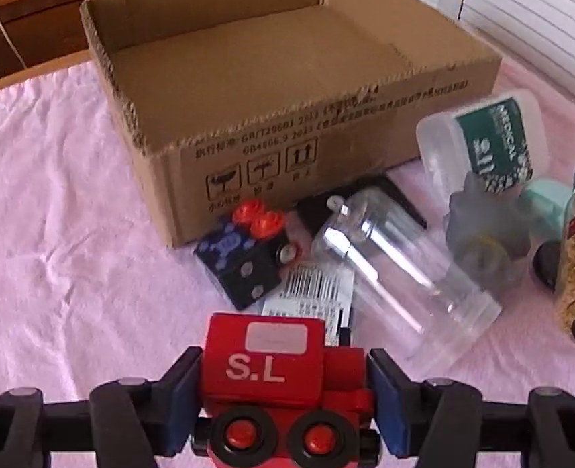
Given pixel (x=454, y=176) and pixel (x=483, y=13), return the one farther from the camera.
pixel (x=483, y=13)

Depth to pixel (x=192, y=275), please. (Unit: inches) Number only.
11.3

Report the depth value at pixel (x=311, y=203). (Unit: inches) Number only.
12.3

